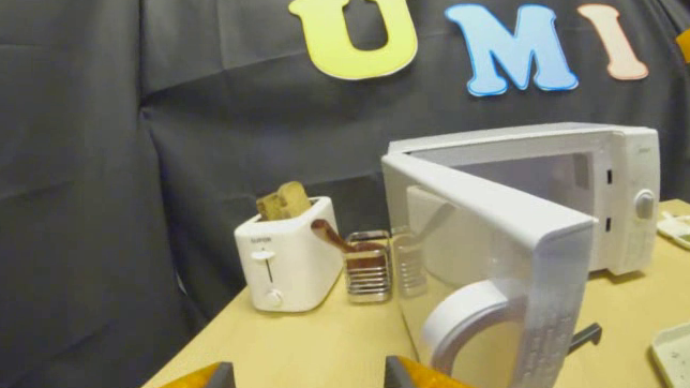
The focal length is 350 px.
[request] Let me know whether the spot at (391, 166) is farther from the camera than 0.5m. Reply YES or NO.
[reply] NO
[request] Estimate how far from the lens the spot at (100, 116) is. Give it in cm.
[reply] 68.6cm
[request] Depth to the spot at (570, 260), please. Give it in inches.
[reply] 4.8in
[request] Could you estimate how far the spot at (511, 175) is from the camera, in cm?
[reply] 47.2cm
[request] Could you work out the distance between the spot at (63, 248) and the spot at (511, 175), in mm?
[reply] 897mm
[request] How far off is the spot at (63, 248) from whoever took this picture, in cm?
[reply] 56.8cm
